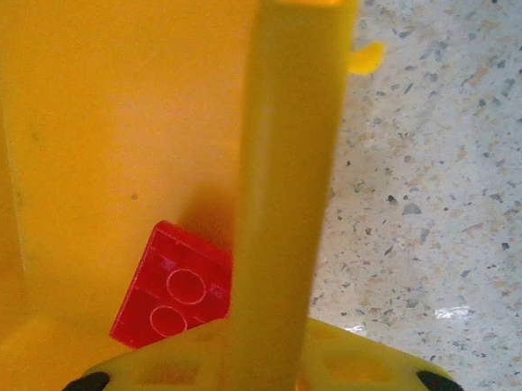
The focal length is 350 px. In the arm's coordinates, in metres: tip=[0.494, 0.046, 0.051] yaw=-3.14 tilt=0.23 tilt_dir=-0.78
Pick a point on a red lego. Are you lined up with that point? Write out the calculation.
Red lego: at (180, 287)
Spot straight below the gripper: (275, 270)
Offset right in the picture ≈ -0.026 m
Offset up in the picture ≈ 0.006 m, ignoring height (the point only appears below the landing spot because of the viewpoint)
Picture right, in the arm's axes = (cos(yaw), sin(yaw)) = (cos(-3.14), sin(-3.14)) = (-1.000, -0.002)
Picture up, in the arm's axes = (-sin(yaw), cos(yaw)) = (0.002, -1.000)
Move = offset right * picture right + offset up * picture up = -0.026 * (-1.000, -0.002) + 0.006 * (0.002, -1.000) = (0.026, -0.006) m
Goal = tip + move = (0.494, 0.046) + (0.026, -0.006) = (0.520, 0.040) m
Length of the move = sqrt(0.026^2 + (-0.006)^2) = 0.027 m
Lined up (within 0.02 m)? 0.027 >= 0.02, so no
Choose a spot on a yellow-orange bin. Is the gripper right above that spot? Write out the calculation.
Yellow-orange bin: at (108, 98)
Spot straight below the gripper: (275, 270)
Offset right in the picture ≈ -0.056 m
Offset up in the picture ≈ 0.062 m
Picture right, in the arm's axes = (cos(yaw), sin(yaw)) = (cos(-3.14), sin(-3.14)) = (-1.000, -0.002)
Picture up, in the arm's axes = (-sin(yaw), cos(yaw)) = (0.002, -1.000)
Move = offset right * picture right + offset up * picture up = -0.056 * (-1.000, -0.002) + 0.062 * (0.002, -1.000) = (0.056, -0.062) m
Goal = tip + move = (0.494, 0.046) + (0.056, -0.062) = (0.550, -0.016) m
Length of the move = sqrt(0.056^2 + (-0.062)^2) = 0.084 m
Lined up (within 0.02 m)? 0.084 >= 0.02, so no
